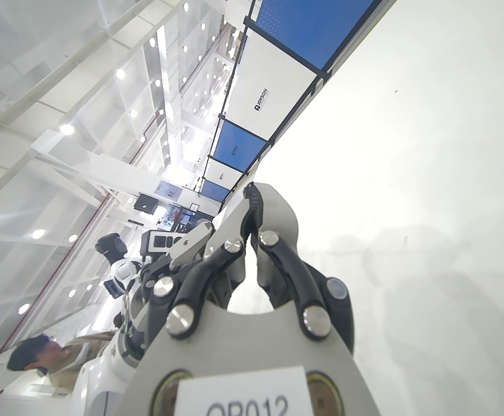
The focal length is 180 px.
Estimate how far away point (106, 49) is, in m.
3.55
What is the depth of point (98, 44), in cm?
352.3
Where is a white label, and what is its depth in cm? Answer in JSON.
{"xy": [270, 392], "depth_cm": 4.6}
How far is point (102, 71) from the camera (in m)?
3.51
